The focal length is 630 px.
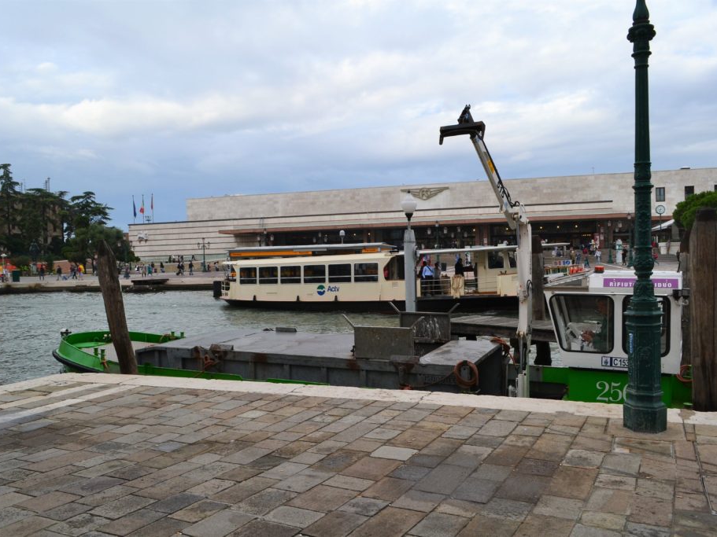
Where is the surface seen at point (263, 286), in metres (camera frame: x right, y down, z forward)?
(-5.05, 0.96, 33.45)

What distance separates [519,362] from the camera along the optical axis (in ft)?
39.1

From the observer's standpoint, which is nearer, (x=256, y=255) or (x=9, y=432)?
(x=9, y=432)

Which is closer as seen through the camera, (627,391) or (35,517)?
(35,517)

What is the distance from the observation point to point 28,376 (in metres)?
17.3

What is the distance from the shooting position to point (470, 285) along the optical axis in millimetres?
27752

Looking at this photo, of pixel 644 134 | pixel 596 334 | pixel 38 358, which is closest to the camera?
pixel 644 134

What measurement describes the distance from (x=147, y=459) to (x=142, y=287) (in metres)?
47.9

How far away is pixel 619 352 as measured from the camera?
866 cm

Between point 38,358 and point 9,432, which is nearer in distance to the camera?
point 9,432

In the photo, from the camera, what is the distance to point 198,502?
4.69m

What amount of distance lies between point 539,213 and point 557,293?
62.8 m

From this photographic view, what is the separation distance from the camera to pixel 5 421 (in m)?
7.11

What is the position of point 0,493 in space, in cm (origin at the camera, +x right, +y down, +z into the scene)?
(-281, 177, 491)

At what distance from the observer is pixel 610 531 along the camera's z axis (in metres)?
4.09

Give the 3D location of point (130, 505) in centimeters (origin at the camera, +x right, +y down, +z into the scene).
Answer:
(-169, 176, 464)

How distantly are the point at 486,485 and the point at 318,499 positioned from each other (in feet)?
4.24

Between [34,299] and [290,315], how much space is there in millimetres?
23773

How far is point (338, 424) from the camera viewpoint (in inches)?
261

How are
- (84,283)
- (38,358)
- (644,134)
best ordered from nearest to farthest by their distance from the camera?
(644,134), (38,358), (84,283)

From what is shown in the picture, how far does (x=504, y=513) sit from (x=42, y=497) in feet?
11.4

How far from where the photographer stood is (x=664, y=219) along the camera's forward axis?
73060 millimetres

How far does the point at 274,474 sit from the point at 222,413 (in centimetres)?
219
